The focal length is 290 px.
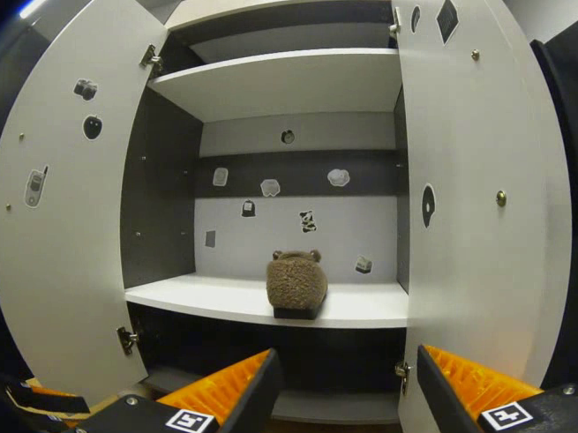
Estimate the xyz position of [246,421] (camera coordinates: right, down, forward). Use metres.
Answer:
(-0.023, 0.092, 0.084)

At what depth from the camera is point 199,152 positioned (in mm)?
717

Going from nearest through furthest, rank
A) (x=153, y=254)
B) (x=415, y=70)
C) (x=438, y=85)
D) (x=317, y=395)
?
1. (x=438, y=85)
2. (x=415, y=70)
3. (x=317, y=395)
4. (x=153, y=254)

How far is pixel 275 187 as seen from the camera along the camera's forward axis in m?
0.68

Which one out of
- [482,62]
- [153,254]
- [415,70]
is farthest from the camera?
[153,254]

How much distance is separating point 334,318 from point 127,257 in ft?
1.26

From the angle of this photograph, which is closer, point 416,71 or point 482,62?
point 482,62

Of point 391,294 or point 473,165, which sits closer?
point 473,165

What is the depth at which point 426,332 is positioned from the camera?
23.3 cm

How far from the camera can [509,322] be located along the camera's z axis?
96 millimetres

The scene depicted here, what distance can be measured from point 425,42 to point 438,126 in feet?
0.38

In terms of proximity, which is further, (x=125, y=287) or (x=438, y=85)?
(x=125, y=287)

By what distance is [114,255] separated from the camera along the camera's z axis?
414mm

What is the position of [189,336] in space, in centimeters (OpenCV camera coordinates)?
(-26.5, 33.3, 61.9)

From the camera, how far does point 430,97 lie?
0.22 meters

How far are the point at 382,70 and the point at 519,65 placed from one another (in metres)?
0.43

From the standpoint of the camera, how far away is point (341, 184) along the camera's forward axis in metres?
0.65

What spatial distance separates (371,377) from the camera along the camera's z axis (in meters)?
0.43

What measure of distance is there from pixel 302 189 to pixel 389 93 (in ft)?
1.05

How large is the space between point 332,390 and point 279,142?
2.059 feet

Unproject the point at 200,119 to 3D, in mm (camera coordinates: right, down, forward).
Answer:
(-246, -288, 689)

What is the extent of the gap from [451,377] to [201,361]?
0.57 metres

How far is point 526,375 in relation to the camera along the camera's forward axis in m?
0.07
